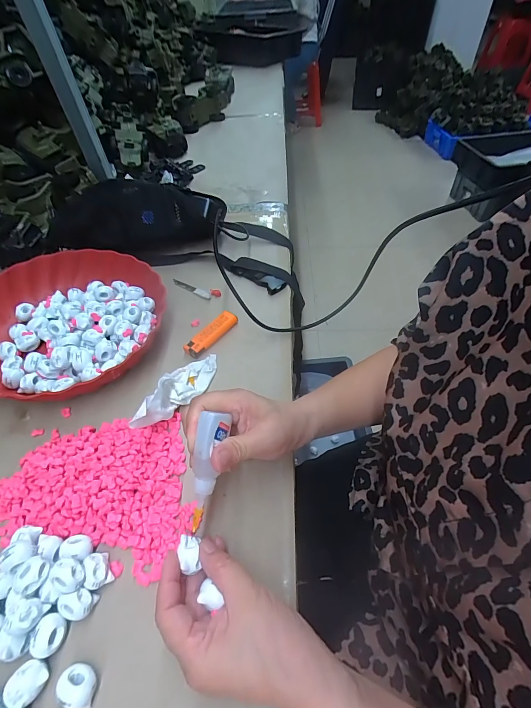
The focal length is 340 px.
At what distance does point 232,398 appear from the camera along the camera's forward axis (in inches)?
11.29

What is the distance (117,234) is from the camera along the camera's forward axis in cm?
52.9

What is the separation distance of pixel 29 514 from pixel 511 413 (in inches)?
15.57

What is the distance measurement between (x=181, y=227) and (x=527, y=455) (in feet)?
1.723

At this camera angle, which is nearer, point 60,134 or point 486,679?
point 486,679

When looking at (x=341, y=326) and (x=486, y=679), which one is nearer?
(x=486, y=679)

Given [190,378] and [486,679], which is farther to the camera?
[190,378]

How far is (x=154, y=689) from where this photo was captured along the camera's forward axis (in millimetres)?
237

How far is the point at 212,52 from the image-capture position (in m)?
1.528

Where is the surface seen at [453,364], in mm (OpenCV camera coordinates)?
(145, 8, 260)

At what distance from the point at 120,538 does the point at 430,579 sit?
0.816 feet

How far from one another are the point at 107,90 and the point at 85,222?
742 mm

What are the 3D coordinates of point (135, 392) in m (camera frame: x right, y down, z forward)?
(-0.160, 0.047, 0.414)

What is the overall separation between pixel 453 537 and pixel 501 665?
0.061m

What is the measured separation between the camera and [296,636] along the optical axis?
0.700 ft

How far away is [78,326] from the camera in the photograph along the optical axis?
0.431m

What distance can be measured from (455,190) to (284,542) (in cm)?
265.0

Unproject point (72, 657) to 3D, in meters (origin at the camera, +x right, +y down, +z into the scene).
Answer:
(-0.143, 0.224, 0.249)

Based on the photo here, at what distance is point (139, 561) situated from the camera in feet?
0.939

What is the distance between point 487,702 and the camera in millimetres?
183

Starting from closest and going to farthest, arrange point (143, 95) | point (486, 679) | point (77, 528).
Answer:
point (486, 679)
point (77, 528)
point (143, 95)

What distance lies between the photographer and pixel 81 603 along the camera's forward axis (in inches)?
10.23

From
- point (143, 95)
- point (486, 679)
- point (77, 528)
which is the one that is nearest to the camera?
point (486, 679)
